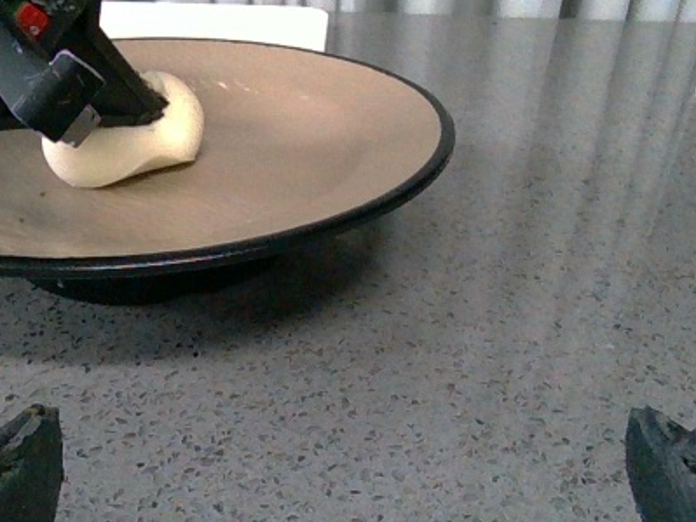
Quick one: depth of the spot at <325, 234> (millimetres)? Roughly 186 mm from the viewpoint.
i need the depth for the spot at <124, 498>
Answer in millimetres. Depth: 156 mm.
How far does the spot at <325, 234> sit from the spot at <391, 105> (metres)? ~0.114 m
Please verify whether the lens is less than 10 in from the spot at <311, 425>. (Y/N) Y
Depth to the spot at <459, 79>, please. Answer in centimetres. Looks like 49.2 cm.
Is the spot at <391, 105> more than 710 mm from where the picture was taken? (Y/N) N
